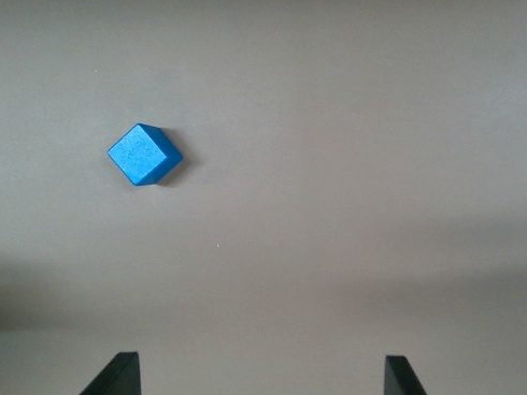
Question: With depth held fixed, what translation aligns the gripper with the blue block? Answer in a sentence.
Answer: Aligning the claw with the blue block in the gripper's own frame takes 14.1 centimetres to the left and 9.0 centimetres up.

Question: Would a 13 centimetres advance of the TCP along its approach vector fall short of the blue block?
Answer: Yes

